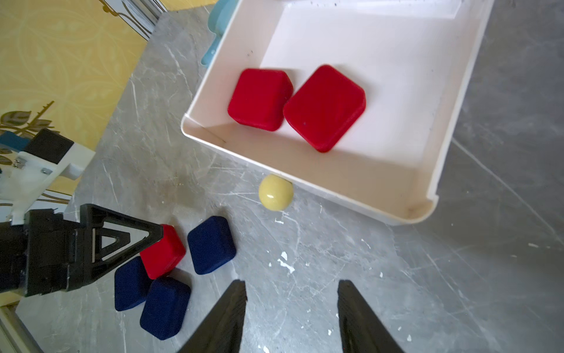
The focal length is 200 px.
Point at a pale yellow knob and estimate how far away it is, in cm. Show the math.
Position in the image: (275, 189)
Edges: (259, 186), (291, 201)
Size in the image = sqrt((291 - 259)**2 + (201 - 186)**2) = 35 px
Physical size ~ 2.8 cm
Depth = focal length * physical size / size in the image = 200 * 2.8 / 35 = 16.0 cm
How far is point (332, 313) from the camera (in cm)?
21.1
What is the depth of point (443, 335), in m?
0.18
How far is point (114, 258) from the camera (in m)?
0.19
